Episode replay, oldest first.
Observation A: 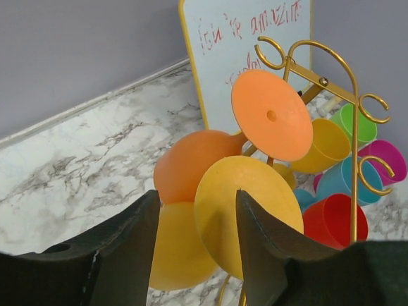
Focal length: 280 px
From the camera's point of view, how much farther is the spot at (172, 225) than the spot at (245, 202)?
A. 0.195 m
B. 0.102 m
B. 0.102 m
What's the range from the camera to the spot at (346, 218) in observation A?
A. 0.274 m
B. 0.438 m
B. 0.438 m
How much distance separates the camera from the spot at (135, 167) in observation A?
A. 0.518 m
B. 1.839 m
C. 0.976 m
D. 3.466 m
A. 0.518 m
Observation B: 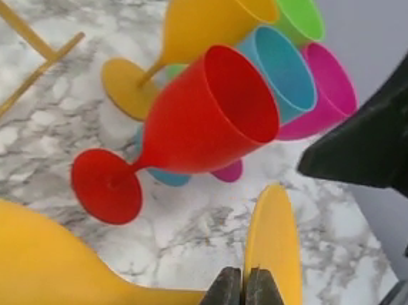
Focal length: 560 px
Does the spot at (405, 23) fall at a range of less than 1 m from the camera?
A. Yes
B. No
A. Yes
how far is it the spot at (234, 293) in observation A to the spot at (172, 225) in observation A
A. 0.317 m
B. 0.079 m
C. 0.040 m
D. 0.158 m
A. 0.317 m
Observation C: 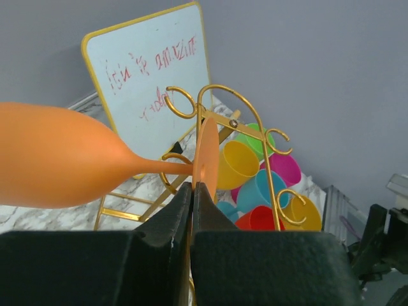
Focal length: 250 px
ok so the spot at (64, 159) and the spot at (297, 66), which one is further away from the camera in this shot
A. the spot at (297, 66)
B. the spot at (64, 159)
A. the spot at (297, 66)
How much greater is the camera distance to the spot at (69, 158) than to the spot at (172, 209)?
0.026 m
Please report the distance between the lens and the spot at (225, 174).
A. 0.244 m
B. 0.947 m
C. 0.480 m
C. 0.480 m
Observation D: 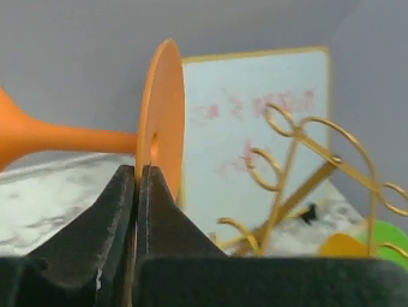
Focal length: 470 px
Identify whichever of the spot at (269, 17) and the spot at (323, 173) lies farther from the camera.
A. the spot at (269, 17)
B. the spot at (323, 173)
A. the spot at (269, 17)
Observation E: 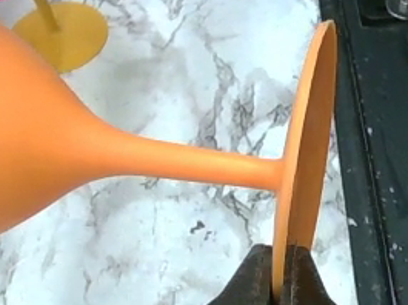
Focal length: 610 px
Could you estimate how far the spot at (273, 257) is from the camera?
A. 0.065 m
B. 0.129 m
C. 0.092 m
B. 0.129 m
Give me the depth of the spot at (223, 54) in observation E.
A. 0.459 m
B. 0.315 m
A. 0.459 m
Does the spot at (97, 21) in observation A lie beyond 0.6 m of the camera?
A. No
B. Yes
A. No
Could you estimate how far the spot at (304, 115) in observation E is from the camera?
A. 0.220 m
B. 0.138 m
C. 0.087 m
B. 0.138 m
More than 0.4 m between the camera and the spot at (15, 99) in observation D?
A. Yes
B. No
A. Yes
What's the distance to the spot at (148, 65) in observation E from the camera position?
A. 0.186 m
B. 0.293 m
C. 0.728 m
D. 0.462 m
D. 0.462 m
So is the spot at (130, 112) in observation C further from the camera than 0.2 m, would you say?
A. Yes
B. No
A. Yes
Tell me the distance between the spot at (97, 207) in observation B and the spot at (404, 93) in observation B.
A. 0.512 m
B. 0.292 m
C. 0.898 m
B. 0.292 m
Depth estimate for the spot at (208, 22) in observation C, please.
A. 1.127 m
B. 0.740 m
B. 0.740 m
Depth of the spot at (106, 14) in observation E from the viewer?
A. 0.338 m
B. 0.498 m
B. 0.498 m
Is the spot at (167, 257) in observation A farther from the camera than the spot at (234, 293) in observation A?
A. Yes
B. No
B. No
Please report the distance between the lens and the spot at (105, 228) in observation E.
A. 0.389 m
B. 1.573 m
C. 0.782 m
A. 0.389 m
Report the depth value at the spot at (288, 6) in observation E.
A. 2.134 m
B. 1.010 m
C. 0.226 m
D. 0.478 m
D. 0.478 m
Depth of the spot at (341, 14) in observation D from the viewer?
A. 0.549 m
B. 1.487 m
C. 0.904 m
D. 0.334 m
C. 0.904 m
